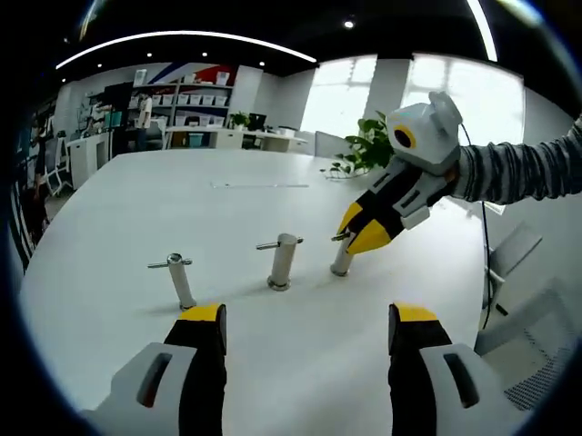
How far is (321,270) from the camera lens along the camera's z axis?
25.7 cm

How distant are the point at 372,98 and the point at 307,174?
2.670 meters

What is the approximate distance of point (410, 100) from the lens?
2022 millimetres

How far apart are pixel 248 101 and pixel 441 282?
224.16 inches

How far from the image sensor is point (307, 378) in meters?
0.121

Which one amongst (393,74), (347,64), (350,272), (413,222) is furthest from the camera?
(347,64)

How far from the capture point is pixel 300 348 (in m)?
0.148

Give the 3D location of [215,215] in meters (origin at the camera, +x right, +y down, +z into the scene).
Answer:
(-0.154, -0.012, 0.318)

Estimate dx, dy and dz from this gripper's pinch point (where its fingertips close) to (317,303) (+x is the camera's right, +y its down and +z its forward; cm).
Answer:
(1.3, 3.3, 8.6)

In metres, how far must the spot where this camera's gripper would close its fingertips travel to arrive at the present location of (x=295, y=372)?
0.068

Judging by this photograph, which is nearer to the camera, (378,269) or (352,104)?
(378,269)

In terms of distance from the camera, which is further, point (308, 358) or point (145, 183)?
point (145, 183)

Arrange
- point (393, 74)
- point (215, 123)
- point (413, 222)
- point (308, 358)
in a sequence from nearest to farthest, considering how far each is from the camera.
point (308, 358)
point (413, 222)
point (393, 74)
point (215, 123)

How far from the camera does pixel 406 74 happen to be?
187.2 centimetres

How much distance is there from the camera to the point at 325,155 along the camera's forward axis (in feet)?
4.595

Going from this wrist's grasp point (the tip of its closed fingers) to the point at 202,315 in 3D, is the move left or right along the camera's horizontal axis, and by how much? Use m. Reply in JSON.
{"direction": "left", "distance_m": 0.054}

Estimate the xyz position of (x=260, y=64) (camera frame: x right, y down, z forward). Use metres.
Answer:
(-1.183, -4.424, 3.939)

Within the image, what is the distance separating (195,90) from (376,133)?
4983 millimetres

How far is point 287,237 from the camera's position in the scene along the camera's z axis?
7.45 inches

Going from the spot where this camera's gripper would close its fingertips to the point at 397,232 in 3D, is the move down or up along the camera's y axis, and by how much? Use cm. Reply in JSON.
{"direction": "up", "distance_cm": 4.7}

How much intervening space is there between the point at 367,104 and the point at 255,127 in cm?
210.8

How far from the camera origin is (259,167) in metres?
0.683

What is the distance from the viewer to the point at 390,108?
2235mm

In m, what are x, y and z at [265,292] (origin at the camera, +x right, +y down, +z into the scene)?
(-0.041, 0.077, 0.201)

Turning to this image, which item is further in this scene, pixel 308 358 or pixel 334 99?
pixel 334 99

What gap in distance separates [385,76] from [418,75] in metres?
0.557

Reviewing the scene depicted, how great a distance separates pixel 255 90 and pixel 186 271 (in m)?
5.789
